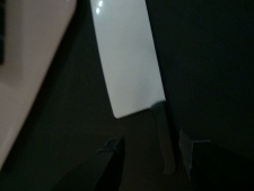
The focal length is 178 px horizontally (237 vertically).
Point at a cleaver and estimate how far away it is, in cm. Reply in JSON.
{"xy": [125, 43], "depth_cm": 14.5}
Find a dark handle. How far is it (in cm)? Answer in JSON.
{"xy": [165, 145], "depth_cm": 15.5}
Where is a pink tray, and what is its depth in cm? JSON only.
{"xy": [27, 83], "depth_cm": 17.0}
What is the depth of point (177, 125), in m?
0.153
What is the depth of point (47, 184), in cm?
19.5
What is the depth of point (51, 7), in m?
0.150
